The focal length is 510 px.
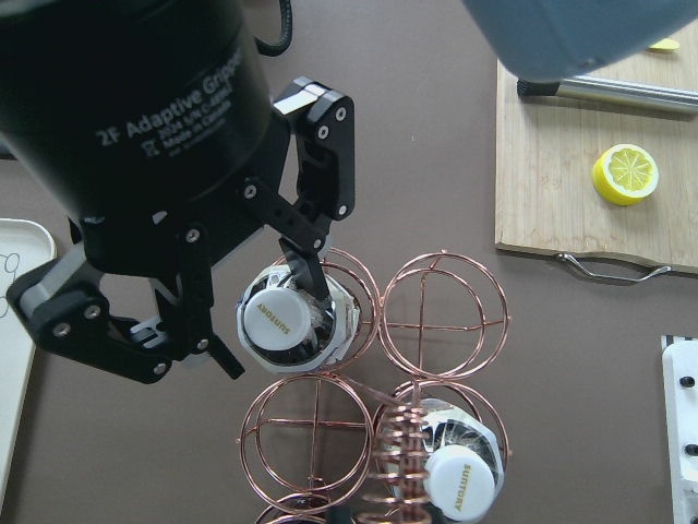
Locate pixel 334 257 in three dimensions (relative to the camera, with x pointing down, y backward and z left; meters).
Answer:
(-0.008, -0.489, 0.015)

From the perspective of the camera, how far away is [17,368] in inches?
17.16

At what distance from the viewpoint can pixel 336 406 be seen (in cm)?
44.9

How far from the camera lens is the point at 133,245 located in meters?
0.168

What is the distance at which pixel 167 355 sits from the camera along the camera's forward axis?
20.9cm

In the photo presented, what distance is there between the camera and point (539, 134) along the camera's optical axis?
538 millimetres

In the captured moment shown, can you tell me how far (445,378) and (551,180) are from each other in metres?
0.235

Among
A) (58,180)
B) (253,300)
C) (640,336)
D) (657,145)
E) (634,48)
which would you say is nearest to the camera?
(58,180)

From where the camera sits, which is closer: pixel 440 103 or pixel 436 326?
pixel 436 326

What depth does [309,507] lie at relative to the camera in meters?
0.418

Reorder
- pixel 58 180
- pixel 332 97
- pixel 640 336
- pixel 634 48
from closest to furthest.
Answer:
pixel 58 180
pixel 634 48
pixel 332 97
pixel 640 336

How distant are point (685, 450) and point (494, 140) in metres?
0.344

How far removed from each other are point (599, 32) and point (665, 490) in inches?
17.56

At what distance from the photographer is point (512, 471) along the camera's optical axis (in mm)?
447

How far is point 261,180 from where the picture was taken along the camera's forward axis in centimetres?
18.9

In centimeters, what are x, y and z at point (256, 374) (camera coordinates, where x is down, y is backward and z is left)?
(9.8, -45.3, 8.3)

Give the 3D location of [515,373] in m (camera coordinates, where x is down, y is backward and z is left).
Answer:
(0.101, -0.472, -0.154)

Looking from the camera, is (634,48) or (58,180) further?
(634,48)

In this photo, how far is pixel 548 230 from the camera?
50.4cm

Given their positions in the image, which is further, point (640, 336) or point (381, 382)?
point (640, 336)

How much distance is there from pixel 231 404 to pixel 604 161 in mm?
430

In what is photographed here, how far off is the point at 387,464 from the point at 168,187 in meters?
0.254

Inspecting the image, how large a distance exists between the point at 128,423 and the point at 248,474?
11.6 centimetres
